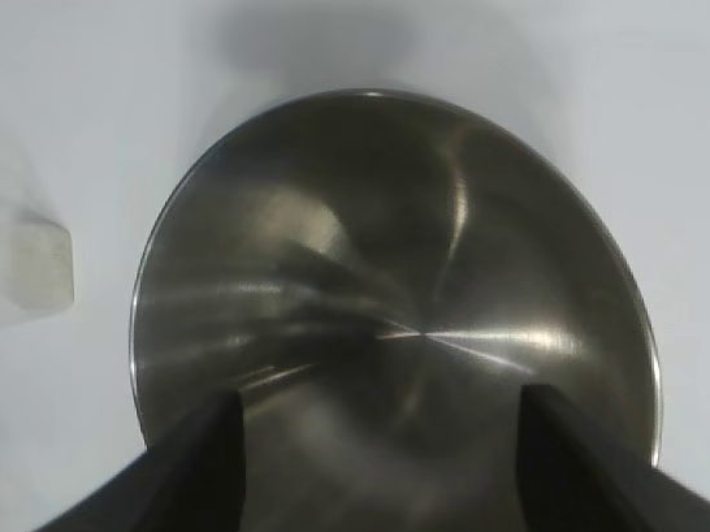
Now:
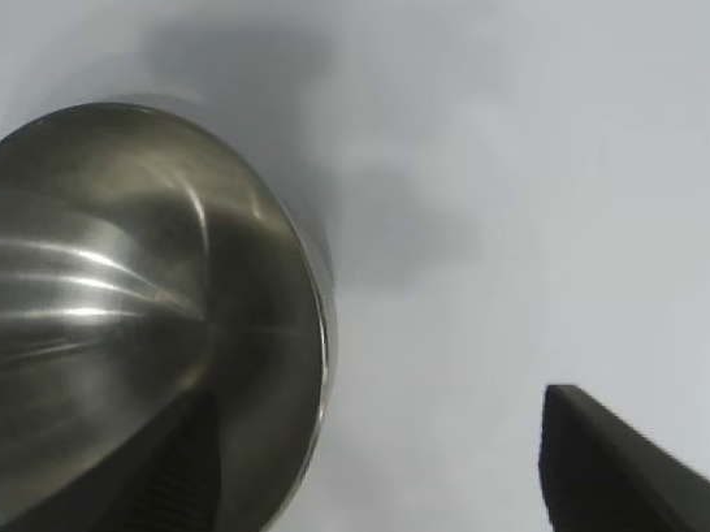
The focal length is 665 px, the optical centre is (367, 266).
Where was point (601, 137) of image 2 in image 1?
[621, 118]
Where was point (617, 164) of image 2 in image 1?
[640, 146]
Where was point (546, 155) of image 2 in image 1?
[563, 143]
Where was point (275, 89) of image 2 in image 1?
[282, 99]
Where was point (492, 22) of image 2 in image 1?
[497, 7]
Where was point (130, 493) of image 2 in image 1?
on the gripper
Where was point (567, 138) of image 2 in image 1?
[585, 123]
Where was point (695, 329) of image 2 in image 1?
out of view
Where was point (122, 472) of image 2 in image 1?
on the gripper
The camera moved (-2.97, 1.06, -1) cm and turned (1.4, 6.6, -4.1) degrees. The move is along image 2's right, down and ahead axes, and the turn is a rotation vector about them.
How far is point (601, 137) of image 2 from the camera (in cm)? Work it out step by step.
Match in image 1: (621, 118)
Lens distortion: small
Corrected for the turn = (621, 118) rotated by (-1.4, -6.6, 4.1) degrees = (544, 155)
Parallax in x = 544 − 601 = -57 px
Pixels from centre = 544 − 367 = 177 px
Depth = (focal length × move right − pixels from centre × move ahead) ÷ parallax = (665 × (-2.97) − 177 × (-1)) ÷ (-57) = (-1975.05 − (-177)) ÷ (-57) = -1798.05 ÷ (-57) = 31.5 cm
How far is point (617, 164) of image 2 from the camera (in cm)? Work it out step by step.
Match in image 1: (640, 146)
Lens distortion: small
Corrected for the turn = (640, 146) rotated by (-1.4, -6.6, 4.1) degrees = (560, 183)
Parallax in x = 560 − 617 = -57 px
Pixels from centre = 560 − 367 = 193 px
Depth = (focal length × move right − pixels from centre × move ahead) ÷ parallax = (665 × (-2.97) − 193 × (-1)) ÷ (-57) = (-1975.05 − (-193)) ÷ (-57) = -1782.05 ÷ (-57) = 31.3 cm
